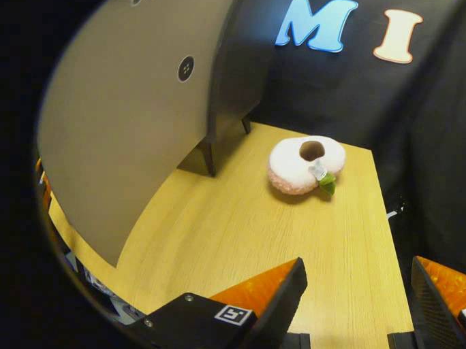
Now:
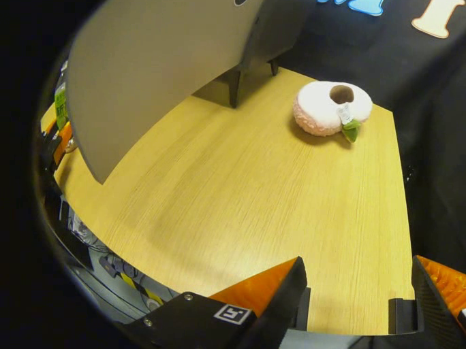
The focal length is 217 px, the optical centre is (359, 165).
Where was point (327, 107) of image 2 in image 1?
[299, 167]
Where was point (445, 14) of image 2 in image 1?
[404, 36]
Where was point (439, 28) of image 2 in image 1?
[401, 53]
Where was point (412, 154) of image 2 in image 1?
[401, 185]
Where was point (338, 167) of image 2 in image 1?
[320, 222]
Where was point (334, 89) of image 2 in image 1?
[303, 146]
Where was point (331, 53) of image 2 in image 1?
[300, 99]
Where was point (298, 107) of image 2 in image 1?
[271, 171]
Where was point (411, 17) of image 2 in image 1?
[371, 46]
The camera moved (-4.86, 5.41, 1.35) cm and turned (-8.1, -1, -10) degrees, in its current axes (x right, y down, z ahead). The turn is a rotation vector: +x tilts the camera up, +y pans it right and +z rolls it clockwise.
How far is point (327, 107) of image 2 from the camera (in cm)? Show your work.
Match in image 1: (299, 167)
Lens distortion: too large to triangulate
Depth ~ 44.0 cm
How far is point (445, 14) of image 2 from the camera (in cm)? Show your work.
Match in image 1: (404, 36)
Lens distortion: too large to triangulate
Depth ~ 66.1 cm
